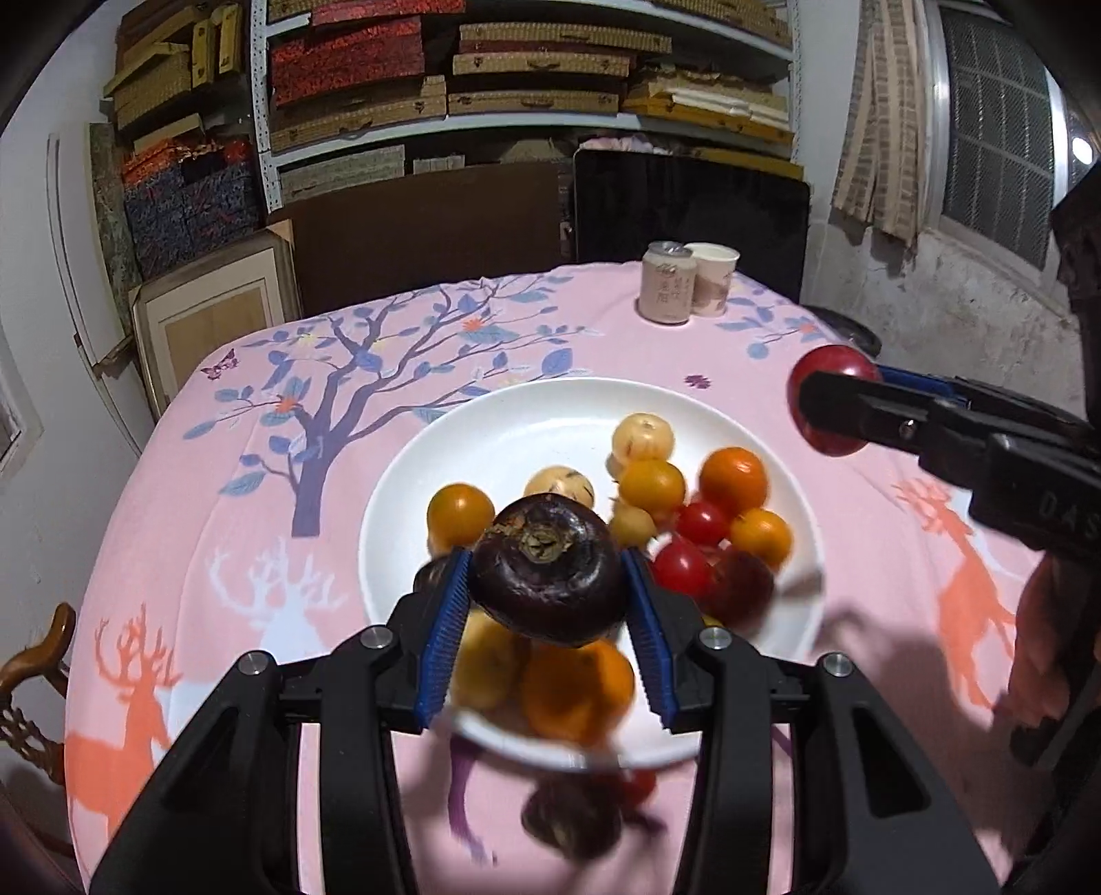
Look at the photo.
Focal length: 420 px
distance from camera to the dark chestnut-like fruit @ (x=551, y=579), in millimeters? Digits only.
103
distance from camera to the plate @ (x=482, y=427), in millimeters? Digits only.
291
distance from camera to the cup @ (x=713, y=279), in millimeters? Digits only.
463
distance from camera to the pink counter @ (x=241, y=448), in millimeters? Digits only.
314
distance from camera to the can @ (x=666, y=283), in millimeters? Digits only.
444
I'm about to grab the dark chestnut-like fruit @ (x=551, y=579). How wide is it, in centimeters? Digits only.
4.5
